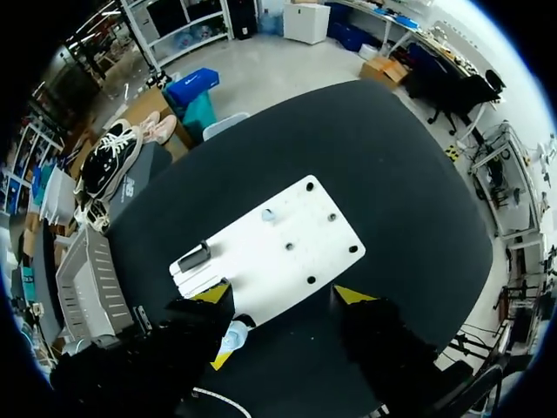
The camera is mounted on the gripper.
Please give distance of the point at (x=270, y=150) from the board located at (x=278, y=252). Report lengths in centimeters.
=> 18.5 centimetres
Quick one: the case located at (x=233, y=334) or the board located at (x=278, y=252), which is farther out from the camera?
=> the board
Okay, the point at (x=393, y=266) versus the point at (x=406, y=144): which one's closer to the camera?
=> the point at (x=393, y=266)
